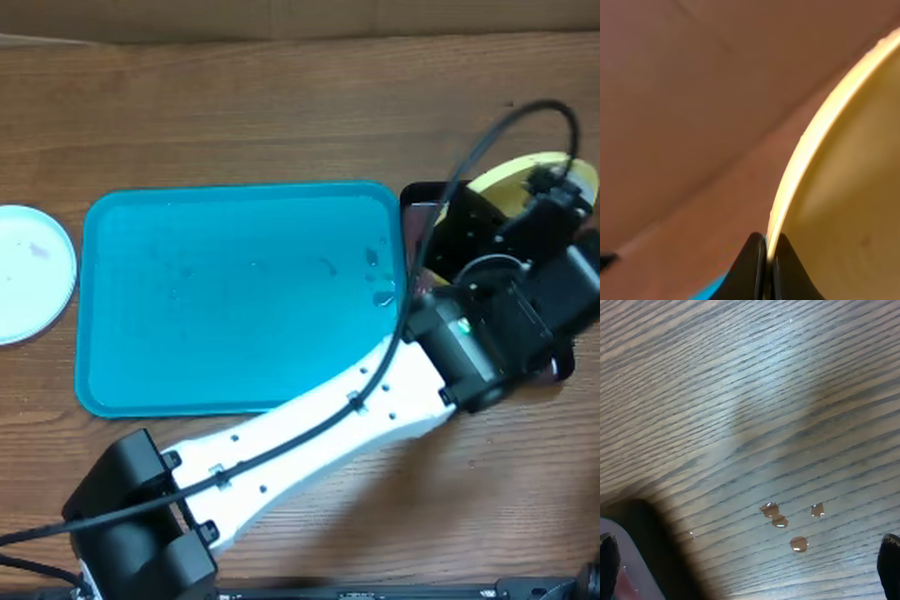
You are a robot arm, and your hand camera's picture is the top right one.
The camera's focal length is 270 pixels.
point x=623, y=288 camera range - 71.7 cm.
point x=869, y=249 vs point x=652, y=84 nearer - Point x=869, y=249.
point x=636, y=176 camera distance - 61.1 cm.
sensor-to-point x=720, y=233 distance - 54.1 cm.
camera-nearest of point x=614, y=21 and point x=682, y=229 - Point x=614, y=21.
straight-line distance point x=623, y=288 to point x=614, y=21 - 64.9 cm.
